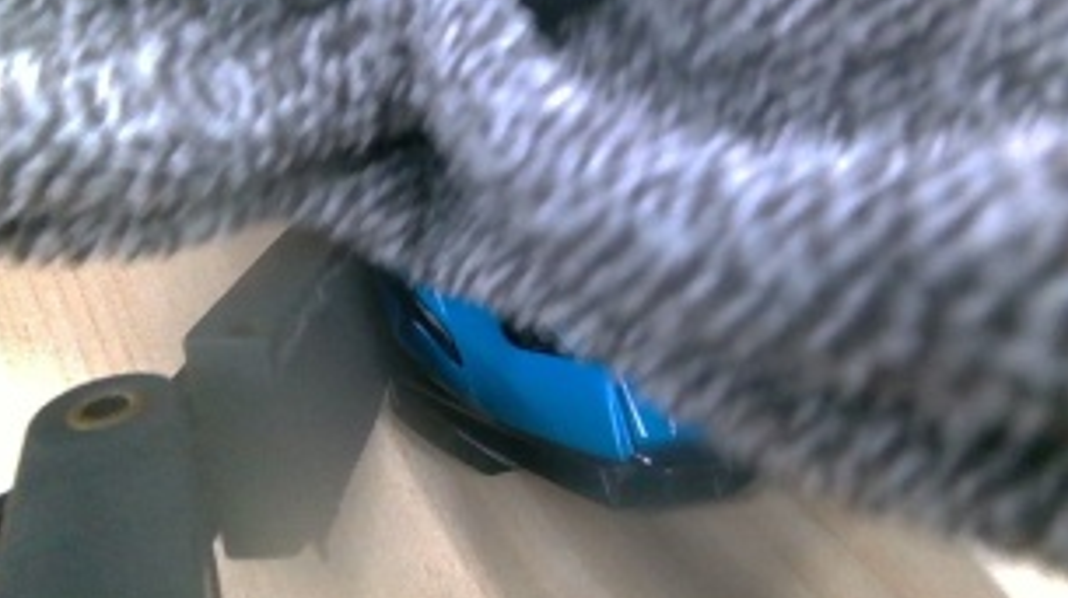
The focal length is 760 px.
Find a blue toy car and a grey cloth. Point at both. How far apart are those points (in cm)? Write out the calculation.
Blue toy car: pixel (512, 403), depth ≈ 8.3 cm
Grey cloth: pixel (999, 5), depth ≈ 4.8 cm
Gap across the image ≈ 4.9 cm
Depth gap = 8.3 - 4.8 = 3.5 cm
Distance = √(gap across the image² + depth gap²) = √(4.9² + 3.5²) = 6.0 cm
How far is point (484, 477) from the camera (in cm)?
9.6
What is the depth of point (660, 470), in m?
0.082
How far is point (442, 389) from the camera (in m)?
0.087
